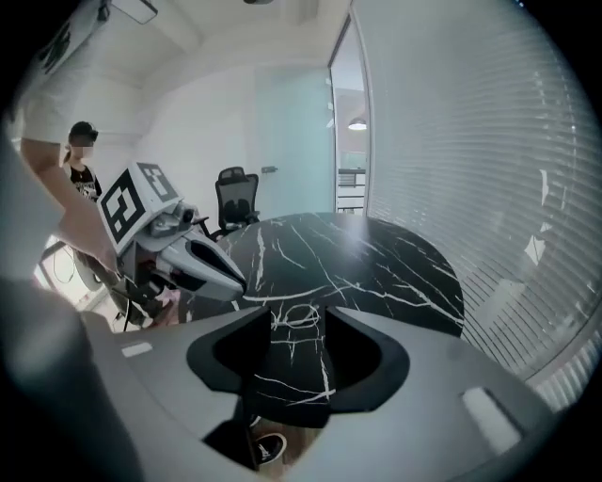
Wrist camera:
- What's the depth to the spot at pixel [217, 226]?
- In camera coordinates, the spot at pixel [217, 226] has a depth of 1.90 m.
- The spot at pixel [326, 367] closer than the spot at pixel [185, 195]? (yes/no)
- Yes.
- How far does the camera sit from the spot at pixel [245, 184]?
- The picture puts the spot at pixel [245, 184] at a depth of 1.45 m.
